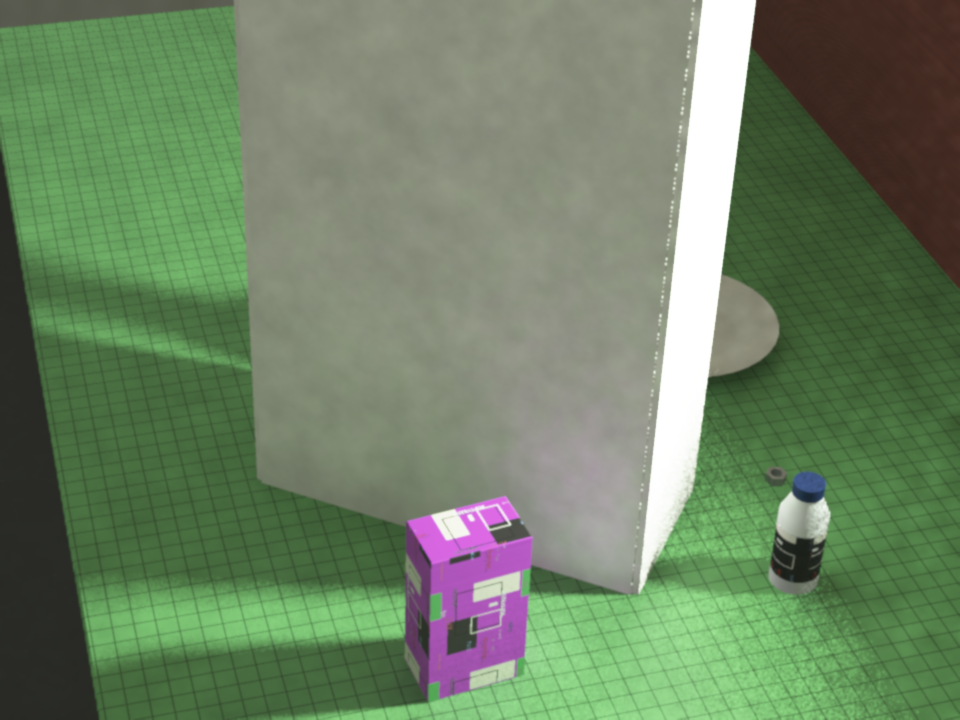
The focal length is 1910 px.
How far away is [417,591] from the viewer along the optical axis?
1651mm

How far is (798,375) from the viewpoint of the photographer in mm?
2106

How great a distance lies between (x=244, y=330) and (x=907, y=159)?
2.746 ft

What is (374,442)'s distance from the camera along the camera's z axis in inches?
72.32

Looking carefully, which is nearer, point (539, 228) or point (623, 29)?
point (623, 29)

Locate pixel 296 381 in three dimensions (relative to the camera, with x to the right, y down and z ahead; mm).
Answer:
(-176, 21, 1834)

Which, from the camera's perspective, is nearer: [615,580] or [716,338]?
[615,580]

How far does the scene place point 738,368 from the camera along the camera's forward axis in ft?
6.84

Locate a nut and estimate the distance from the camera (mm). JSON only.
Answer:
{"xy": [776, 476], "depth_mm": 1963}

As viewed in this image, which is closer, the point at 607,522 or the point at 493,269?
the point at 493,269

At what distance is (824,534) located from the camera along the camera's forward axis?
5.867 ft

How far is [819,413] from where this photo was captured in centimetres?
205.2

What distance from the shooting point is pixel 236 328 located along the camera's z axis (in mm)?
2145

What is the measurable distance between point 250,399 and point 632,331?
1.810 ft

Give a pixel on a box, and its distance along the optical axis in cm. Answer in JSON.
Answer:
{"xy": [466, 597], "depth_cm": 163.6}

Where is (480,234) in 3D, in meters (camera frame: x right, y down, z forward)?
(0.000, -0.108, 1.650)

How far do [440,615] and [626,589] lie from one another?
24.7 centimetres

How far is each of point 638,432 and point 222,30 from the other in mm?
1271

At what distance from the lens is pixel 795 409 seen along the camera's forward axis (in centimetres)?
205.6
